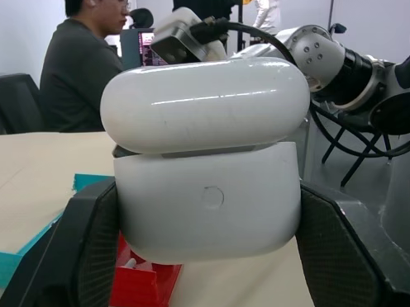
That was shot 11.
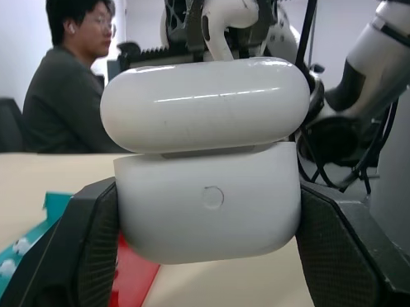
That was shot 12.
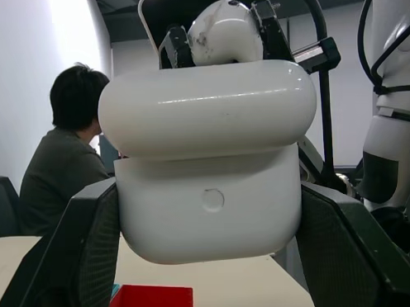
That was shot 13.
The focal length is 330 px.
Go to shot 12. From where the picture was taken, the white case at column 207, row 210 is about 8.5 centimeters away.
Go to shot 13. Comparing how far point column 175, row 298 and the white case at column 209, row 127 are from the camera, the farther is point column 175, row 298.
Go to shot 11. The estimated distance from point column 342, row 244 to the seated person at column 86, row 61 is 97.0 centimeters.
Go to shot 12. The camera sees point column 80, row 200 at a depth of 7.6 centimeters.
